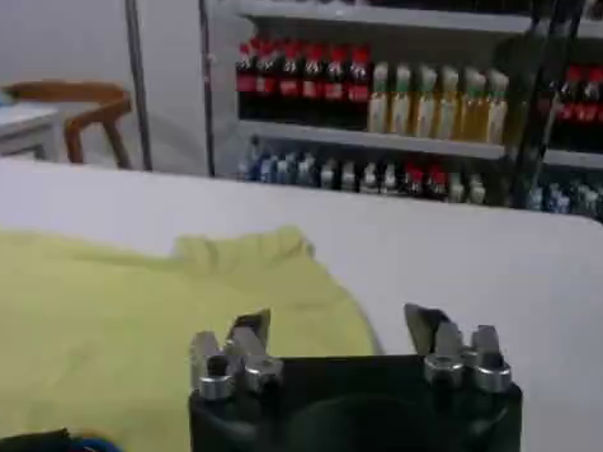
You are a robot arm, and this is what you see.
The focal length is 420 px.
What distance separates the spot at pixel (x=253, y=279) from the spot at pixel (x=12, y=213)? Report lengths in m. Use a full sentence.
The distance of the spot at pixel (x=253, y=279) from the spot at pixel (x=12, y=213) is about 0.35 m.
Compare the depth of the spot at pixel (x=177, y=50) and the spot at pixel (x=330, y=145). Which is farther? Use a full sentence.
Comparing the spot at pixel (x=330, y=145) and the spot at pixel (x=177, y=50), the more distant object is the spot at pixel (x=177, y=50).
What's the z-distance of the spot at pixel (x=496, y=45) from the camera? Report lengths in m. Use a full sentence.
The spot at pixel (x=496, y=45) is at a depth of 1.45 m.
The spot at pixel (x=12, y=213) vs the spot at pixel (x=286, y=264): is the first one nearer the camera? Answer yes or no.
No
